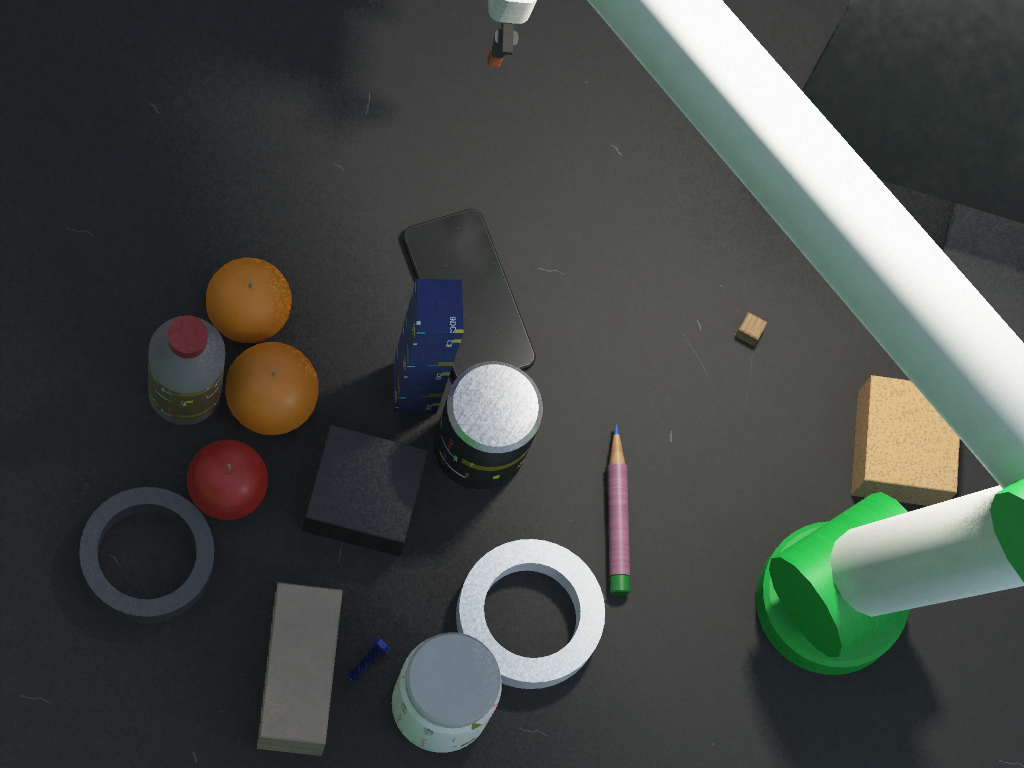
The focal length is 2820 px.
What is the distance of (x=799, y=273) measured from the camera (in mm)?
2341

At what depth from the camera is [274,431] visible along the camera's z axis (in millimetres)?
2201

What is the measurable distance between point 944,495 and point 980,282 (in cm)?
20.0

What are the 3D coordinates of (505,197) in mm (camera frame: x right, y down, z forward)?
(-5, -154, 2328)

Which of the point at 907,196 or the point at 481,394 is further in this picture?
the point at 907,196

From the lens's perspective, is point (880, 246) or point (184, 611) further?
point (184, 611)

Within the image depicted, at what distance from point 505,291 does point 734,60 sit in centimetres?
46.7

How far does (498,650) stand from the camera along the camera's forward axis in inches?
85.92

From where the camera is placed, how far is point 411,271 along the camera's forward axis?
90.45 inches

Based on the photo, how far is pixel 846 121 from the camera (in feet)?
7.168

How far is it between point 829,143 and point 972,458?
1.764ft

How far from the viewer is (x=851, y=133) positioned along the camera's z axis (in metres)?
2.201

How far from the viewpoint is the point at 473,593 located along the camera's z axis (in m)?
2.194

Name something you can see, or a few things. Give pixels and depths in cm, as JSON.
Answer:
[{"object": "phone", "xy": [483, 287], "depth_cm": 229.2}]

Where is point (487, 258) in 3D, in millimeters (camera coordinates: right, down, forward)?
(-20, -102, 2301)

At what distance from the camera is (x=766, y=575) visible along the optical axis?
222.1 cm

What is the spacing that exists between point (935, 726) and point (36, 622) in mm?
708

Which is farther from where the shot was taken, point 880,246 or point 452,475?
point 452,475
